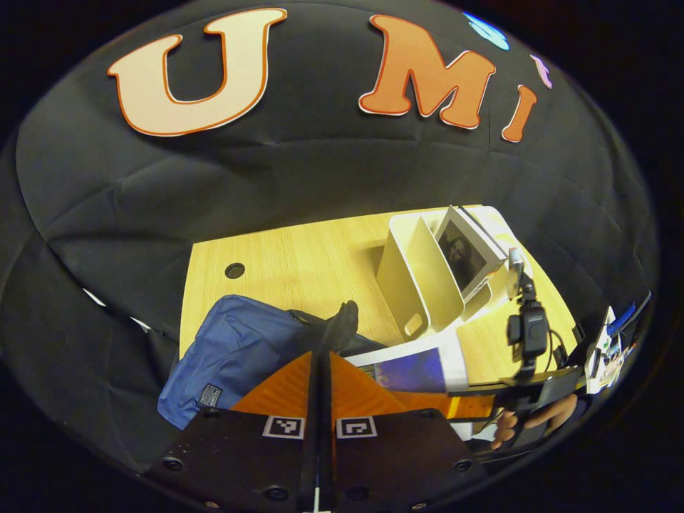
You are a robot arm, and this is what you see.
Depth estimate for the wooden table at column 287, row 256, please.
about 25 inches

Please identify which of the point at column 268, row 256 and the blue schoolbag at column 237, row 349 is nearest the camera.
the blue schoolbag at column 237, row 349

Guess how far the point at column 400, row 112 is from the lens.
about 16 inches

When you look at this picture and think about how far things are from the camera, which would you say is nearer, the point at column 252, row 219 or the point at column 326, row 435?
the point at column 326, row 435

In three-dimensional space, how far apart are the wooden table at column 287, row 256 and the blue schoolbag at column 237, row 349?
about 14 inches

